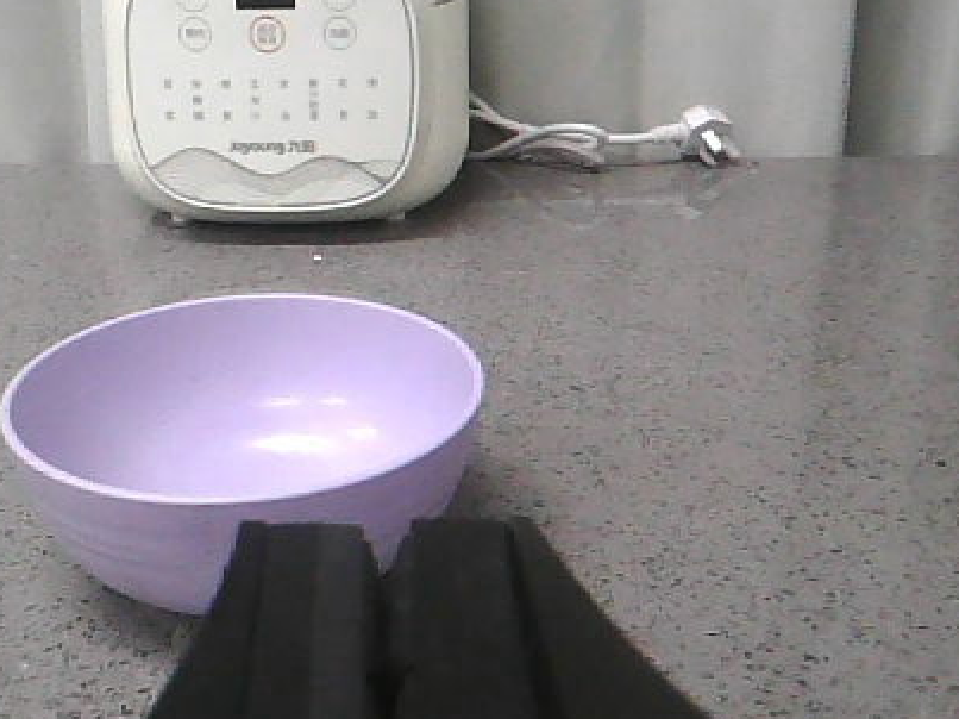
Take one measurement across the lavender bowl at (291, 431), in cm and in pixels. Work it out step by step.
Real span ≈ 12.4 cm
Opposite edges: (31, 495), (482, 385)
Span in the image = sqrt((482 - 31)^2 + (495 - 385)^2) = 464 px
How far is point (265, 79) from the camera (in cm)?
60.2
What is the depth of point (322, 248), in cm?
62.9
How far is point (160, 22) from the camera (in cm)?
59.7
